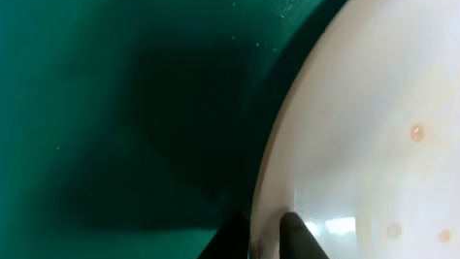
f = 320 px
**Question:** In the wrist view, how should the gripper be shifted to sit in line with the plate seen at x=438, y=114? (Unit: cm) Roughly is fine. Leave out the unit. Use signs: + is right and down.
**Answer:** 6, -3

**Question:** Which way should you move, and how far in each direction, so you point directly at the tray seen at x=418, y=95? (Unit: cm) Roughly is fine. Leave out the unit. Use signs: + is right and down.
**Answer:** 5, -4

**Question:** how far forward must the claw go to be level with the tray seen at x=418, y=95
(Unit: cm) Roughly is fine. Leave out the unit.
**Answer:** 2

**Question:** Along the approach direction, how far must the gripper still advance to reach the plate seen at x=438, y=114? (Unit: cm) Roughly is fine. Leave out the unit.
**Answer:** 2

